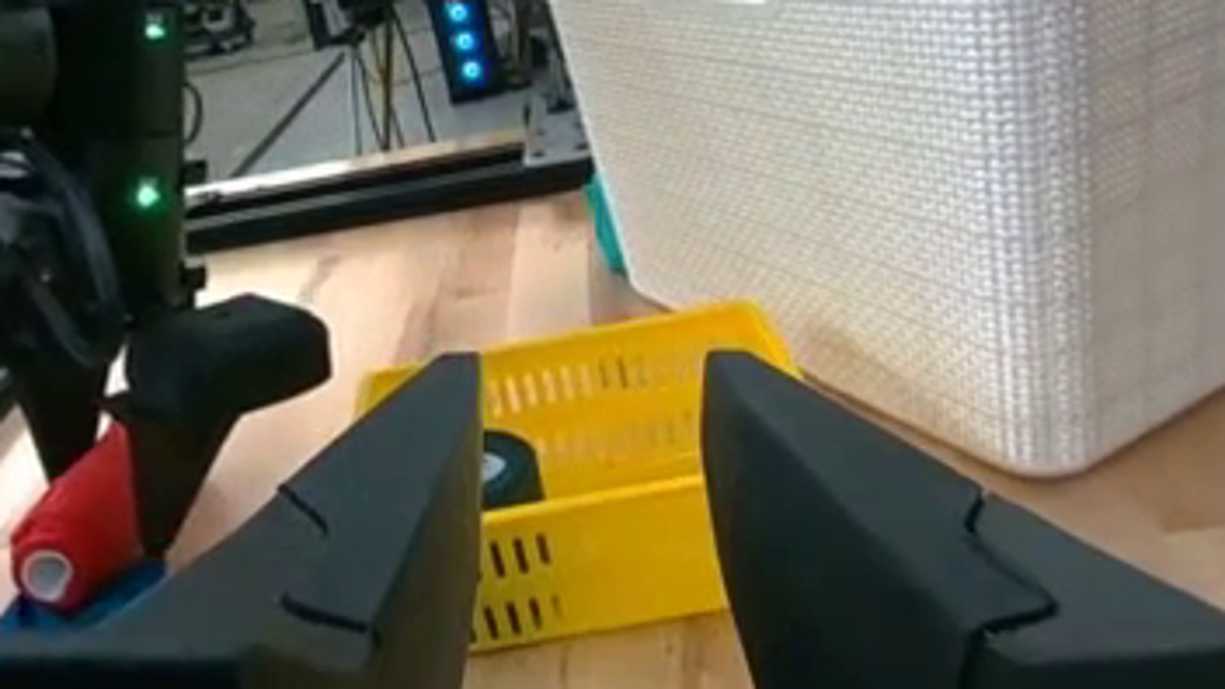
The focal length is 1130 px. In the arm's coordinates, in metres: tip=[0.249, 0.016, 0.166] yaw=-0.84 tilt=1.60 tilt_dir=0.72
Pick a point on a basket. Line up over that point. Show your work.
Basket: pixel (603, 551)
Spot straight below the gripper: below the image
Offset right in the image ≈ -0.010 m
Offset up in the image ≈ 0.187 m
Image right, in the arm's axes = (cos(yaw), sin(yaw)) = (cos(-0.84), sin(-0.84)) = (0.667, -0.745)
Image up, in the arm's axes = (-sin(yaw), cos(yaw)) = (0.745, 0.667)
Move = offset right × image right + offset up × image up = -0.010 × (0.667, -0.745) + 0.187 × (0.745, 0.667) = (0.133, 0.132) m
New position = tip + move = (0.249, 0.016) + (0.133, 0.132) = (0.382, 0.148) m
Length of the move = √(0.133² + 0.132²) = 0.187 m
Lined up before moving (within 0.02 m)? 0.187 ≥ 0.02, so no
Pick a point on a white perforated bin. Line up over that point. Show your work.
White perforated bin: pixel (1035, 26)
Spot straight below the gripper: below the image
Offset right in the image ≈ 0.135 m
Offset up in the image ≈ 0.207 m
Image right, in the arm's axes = (cos(yaw), sin(yaw)) = (cos(-0.84), sin(-0.84)) = (0.667, -0.745)
Image up, in the arm's axes = (-sin(yaw), cos(yaw)) = (0.745, 0.667)
Move = offset right × image right + offset up × image up = 0.135 × (0.667, -0.745) + 0.207 × (0.745, 0.667) = (0.244, 0.037) m
New position = tip + move = (0.249, 0.016) + (0.244, 0.037) = (0.493, 0.053) m
Length of the move = √(0.244² + 0.037²) = 0.247 m
Lined up before moving (within 0.02 m)? 0.247 ≥ 0.02, so no
